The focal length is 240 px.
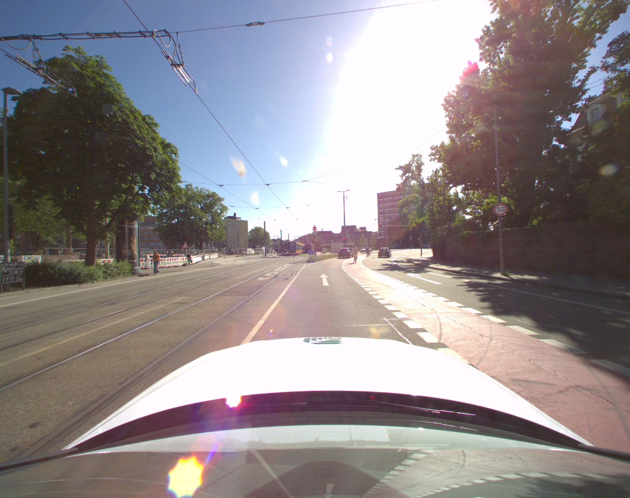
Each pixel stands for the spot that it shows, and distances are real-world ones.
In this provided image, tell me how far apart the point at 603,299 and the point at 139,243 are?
24.4 m

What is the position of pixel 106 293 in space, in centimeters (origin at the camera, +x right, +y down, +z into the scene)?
(-841, 179, 931)

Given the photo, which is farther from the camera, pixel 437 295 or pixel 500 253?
pixel 500 253

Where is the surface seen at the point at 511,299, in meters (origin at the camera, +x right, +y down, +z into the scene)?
(5.47, 1.47, 6.70)

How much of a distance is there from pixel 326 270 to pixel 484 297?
34.4 feet

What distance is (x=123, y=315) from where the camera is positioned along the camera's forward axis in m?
5.76

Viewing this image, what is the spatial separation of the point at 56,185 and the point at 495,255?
1037 inches

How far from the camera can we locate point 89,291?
9807mm

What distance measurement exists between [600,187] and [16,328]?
18717 mm

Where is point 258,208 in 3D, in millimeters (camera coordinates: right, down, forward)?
(-6111, -3855, 23435)

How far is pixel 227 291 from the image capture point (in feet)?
28.9

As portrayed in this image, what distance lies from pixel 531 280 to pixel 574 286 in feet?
5.74

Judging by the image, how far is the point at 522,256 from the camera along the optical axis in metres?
13.6

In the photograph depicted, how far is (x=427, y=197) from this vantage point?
113ft

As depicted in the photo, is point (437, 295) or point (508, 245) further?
point (508, 245)

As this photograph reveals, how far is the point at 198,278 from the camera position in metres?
13.6

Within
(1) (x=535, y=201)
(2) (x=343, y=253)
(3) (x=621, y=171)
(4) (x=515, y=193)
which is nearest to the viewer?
(3) (x=621, y=171)

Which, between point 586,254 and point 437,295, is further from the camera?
point 586,254

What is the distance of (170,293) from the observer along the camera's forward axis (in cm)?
882

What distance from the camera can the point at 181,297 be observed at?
7.81m

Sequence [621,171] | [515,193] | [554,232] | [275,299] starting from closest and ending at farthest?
[275,299] → [621,171] → [554,232] → [515,193]

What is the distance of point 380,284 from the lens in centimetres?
981

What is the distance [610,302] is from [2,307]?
57.1 ft
